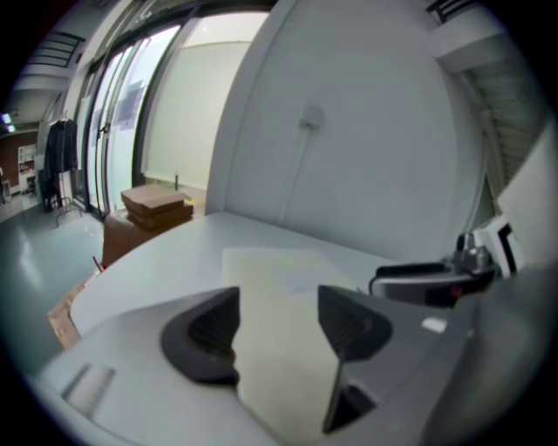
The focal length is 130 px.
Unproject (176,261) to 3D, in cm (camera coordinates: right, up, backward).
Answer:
(-22.7, -8.6, -24.0)

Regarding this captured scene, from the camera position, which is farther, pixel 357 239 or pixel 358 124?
pixel 357 239

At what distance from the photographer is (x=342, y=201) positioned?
0.568m

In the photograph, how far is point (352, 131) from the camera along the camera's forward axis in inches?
18.22

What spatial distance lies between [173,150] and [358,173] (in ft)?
4.093

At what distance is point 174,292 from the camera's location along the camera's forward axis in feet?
0.585

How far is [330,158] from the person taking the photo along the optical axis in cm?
50.9

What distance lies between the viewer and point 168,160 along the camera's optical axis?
0.803 meters

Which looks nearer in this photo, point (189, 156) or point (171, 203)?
point (171, 203)

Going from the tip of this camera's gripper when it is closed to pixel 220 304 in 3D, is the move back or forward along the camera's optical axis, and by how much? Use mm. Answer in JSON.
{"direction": "back", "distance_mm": 46}

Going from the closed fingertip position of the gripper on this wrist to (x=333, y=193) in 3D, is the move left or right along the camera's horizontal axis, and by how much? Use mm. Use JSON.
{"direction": "right", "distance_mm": 233}

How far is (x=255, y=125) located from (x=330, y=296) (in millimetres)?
609

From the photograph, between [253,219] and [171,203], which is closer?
[171,203]

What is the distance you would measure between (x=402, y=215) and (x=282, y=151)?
2.383ft

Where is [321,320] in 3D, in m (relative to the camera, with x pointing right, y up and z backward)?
(0.031, -0.073, -0.082)

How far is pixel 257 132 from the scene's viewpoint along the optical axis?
18.74 inches

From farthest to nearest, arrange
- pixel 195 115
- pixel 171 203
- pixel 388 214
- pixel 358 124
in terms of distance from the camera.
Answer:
1. pixel 195 115
2. pixel 388 214
3. pixel 358 124
4. pixel 171 203

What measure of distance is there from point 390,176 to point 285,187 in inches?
20.76

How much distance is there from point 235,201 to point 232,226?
0.153 meters

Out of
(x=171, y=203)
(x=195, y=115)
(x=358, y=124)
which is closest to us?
(x=171, y=203)

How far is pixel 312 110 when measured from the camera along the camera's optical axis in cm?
42.2

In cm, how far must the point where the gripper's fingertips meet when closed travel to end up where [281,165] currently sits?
50.7

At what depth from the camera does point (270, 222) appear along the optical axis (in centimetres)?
60.8

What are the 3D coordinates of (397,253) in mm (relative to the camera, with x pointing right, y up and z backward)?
(742, -198, -658)

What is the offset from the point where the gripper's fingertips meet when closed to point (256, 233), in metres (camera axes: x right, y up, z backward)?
(-0.091, 0.013, -0.356)

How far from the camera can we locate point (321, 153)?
504 mm

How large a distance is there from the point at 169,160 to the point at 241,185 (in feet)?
2.689
